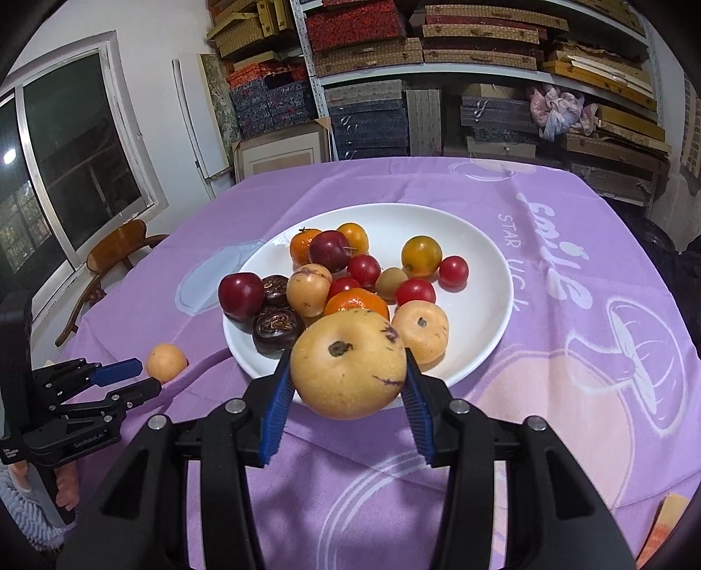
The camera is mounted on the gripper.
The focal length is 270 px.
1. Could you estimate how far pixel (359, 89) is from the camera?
105.5 centimetres, roughly.
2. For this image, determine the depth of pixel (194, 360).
It's 23.2 centimetres away.
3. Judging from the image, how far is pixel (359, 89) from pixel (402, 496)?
I'd say 144.2 centimetres.
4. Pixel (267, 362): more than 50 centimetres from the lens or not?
No
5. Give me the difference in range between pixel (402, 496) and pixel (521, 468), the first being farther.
About 7.0 centimetres further away.
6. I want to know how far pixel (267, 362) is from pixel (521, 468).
Straight line: 18.2 centimetres.
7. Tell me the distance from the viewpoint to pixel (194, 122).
Roughly 113.2 centimetres from the viewpoint.
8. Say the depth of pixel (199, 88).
It's 105.9 centimetres away.
